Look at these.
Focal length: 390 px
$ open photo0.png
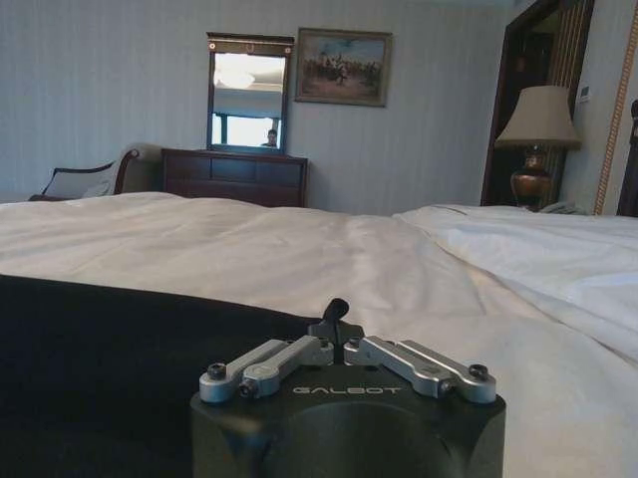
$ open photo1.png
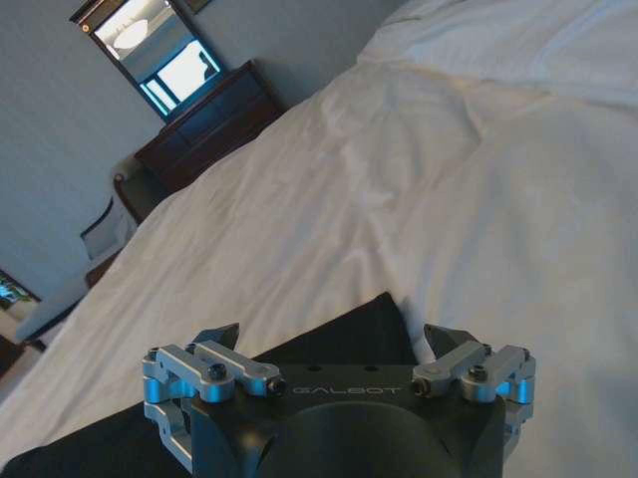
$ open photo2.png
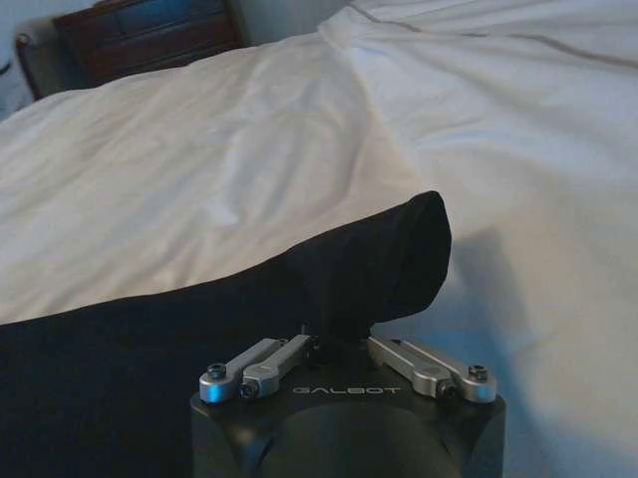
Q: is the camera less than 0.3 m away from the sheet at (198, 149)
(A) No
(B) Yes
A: A
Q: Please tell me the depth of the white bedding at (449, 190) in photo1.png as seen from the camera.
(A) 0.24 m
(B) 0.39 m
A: B
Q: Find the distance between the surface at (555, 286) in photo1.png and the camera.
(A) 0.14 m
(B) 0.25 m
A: B
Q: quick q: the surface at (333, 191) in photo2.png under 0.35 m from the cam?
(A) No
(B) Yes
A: A
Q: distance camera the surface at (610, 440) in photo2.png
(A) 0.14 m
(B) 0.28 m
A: A
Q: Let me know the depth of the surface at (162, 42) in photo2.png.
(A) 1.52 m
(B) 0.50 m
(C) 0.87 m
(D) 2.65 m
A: D
